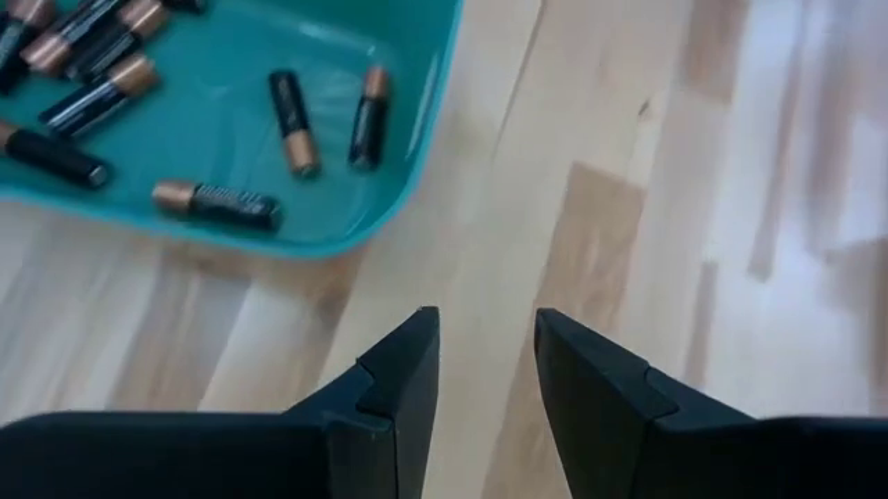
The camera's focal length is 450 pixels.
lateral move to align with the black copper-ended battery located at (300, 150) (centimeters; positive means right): -7.7
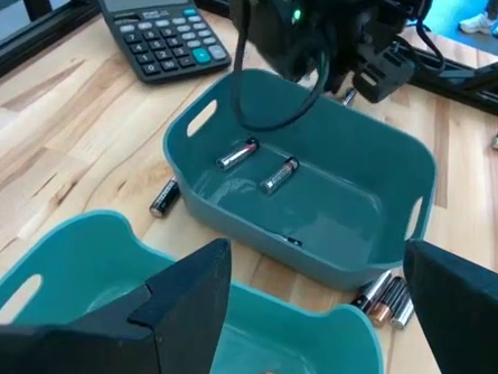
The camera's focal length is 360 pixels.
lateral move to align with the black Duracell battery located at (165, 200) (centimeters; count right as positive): -11.7
